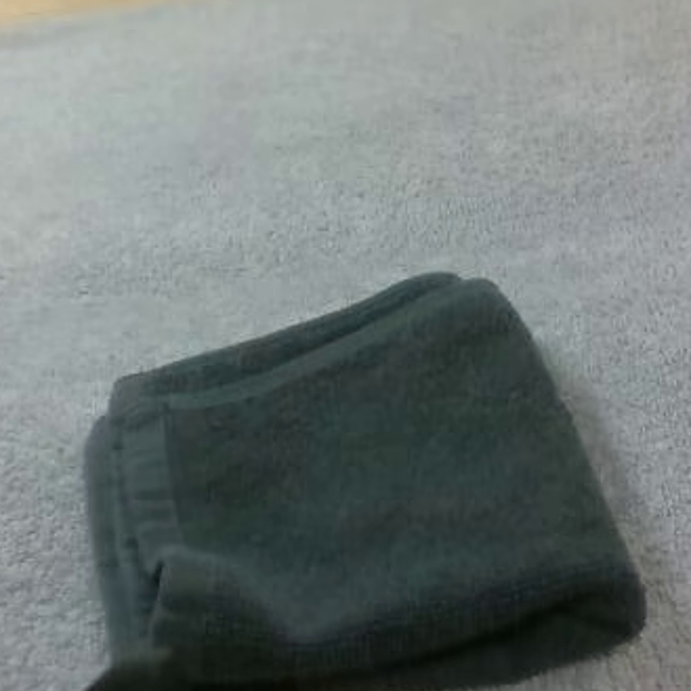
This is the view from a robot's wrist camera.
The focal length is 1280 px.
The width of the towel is 155 mm.
